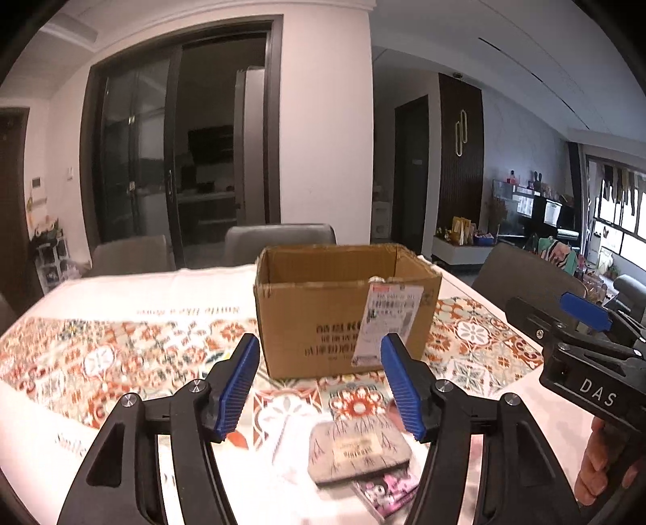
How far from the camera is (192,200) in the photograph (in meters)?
3.042

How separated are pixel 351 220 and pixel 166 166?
4.291 ft

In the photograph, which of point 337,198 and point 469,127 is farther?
point 469,127

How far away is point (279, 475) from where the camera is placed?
0.192 meters

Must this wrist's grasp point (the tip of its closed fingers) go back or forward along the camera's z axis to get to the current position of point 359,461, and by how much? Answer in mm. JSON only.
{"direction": "forward", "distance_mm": 51}

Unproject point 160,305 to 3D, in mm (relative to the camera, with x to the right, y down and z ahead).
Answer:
(-385, 75, 506)

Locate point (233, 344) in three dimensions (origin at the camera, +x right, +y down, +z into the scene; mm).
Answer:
(-149, 120, 399)

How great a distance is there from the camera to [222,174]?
3.055 metres

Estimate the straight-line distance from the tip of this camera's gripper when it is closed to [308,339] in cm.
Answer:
17.3

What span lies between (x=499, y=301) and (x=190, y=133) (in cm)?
374.6

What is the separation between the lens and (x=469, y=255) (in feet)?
7.341

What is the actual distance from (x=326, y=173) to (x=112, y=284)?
1275mm

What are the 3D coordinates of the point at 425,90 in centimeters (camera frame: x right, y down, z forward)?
(124.9, -219.0, 214.8)

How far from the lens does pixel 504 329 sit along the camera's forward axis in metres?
0.409

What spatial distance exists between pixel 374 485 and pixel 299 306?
20.7 centimetres

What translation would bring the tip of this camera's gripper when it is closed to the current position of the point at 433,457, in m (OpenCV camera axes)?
(0.031, 0.015, -0.082)

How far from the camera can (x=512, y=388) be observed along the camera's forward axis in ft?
0.881

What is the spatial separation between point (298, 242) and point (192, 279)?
0.347m

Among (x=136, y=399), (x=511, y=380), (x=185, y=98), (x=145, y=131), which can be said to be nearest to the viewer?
(x=136, y=399)

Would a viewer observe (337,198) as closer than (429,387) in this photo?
No

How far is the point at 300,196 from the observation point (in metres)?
1.464

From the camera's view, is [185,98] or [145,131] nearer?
[145,131]

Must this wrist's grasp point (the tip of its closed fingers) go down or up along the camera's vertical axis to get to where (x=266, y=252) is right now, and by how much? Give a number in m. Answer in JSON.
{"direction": "up", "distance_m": 0.070}

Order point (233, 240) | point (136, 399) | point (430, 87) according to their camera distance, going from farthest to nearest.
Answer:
1. point (430, 87)
2. point (233, 240)
3. point (136, 399)

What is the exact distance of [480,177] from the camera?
2320 millimetres

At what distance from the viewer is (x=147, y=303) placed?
20.05 inches

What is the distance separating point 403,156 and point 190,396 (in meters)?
3.650
